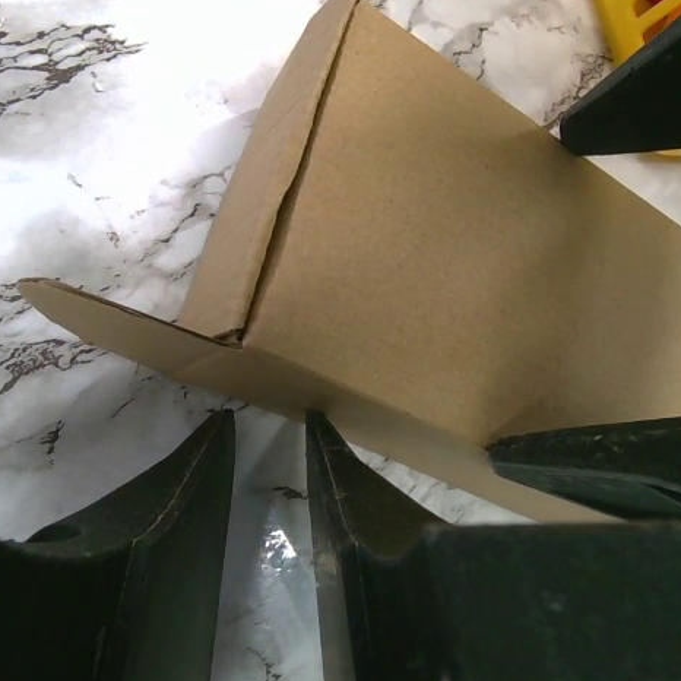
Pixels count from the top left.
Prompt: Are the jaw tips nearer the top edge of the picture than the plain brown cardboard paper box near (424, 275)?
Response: No.

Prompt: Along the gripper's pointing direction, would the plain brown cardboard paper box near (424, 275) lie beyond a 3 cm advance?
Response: No.

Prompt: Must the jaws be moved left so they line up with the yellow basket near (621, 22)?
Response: No.

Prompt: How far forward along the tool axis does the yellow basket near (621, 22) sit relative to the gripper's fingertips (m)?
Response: 0.201 m ahead.

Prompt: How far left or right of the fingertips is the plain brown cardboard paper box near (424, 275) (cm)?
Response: 3.5 cm to the right, more or less.

